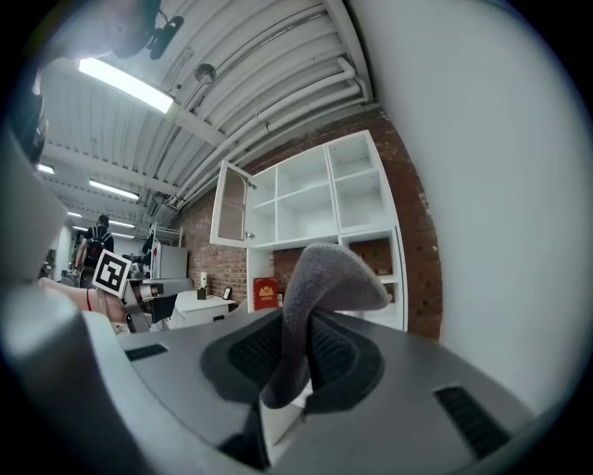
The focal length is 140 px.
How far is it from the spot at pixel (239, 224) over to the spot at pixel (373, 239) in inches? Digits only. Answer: 38.9
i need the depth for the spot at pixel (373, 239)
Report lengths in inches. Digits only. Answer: 35.6
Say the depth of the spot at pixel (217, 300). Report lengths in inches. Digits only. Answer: 57.3
